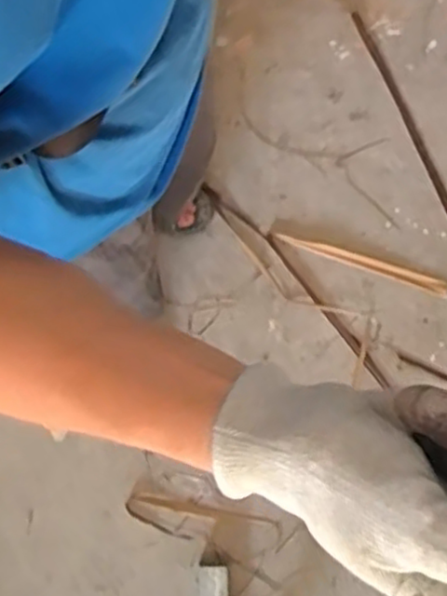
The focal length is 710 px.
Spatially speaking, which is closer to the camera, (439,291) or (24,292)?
(24,292)

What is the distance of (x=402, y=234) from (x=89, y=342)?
3.596 ft

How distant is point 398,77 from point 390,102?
5.0cm

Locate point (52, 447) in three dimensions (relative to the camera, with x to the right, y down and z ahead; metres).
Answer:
(-0.298, 0.261, 1.216)

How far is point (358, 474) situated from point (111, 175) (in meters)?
0.30

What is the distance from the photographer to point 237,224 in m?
1.30

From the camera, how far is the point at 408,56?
136.4 centimetres

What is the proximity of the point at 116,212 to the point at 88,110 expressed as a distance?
155 mm

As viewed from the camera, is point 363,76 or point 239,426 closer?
point 239,426

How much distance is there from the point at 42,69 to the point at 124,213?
17.3 centimetres

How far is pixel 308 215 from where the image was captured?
130.8 cm

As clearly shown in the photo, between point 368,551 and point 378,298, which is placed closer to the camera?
point 368,551

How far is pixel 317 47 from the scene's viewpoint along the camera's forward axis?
4.477ft

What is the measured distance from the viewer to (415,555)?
0.694 ft

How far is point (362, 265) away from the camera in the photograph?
50.90 inches

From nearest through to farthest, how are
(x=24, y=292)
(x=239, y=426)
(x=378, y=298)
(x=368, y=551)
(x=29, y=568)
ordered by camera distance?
1. (x=368, y=551)
2. (x=239, y=426)
3. (x=24, y=292)
4. (x=29, y=568)
5. (x=378, y=298)

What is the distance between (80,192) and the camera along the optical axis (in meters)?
0.46

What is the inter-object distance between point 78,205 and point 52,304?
0.18 metres

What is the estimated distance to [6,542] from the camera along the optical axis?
116.9 cm

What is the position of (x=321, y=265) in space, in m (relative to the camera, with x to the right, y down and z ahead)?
(0.178, -0.058, 1.297)

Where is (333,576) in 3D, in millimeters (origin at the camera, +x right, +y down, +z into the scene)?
(192, 487, 1223)

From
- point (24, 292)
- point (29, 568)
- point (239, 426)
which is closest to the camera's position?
point (239, 426)

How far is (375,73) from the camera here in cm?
136.5
